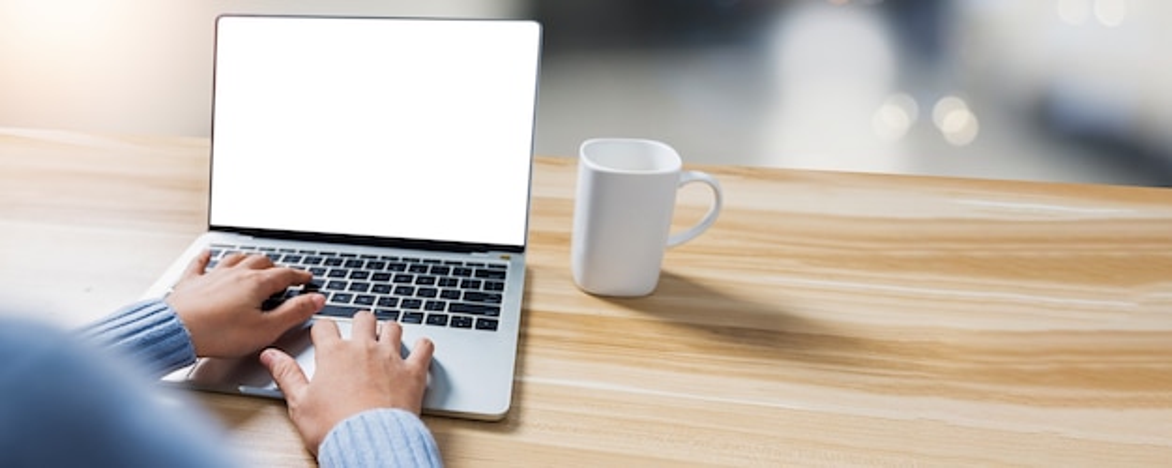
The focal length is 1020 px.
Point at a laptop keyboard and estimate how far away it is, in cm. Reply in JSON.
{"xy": [392, 287], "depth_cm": 85.4}
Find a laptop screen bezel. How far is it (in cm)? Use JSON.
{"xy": [375, 238], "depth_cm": 92.2}
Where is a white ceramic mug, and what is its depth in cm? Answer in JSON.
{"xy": [629, 214], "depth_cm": 84.1}
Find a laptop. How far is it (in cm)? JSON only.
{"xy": [379, 184], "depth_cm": 92.3}
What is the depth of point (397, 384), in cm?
70.9
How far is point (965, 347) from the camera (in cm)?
82.6
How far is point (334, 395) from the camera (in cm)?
69.4
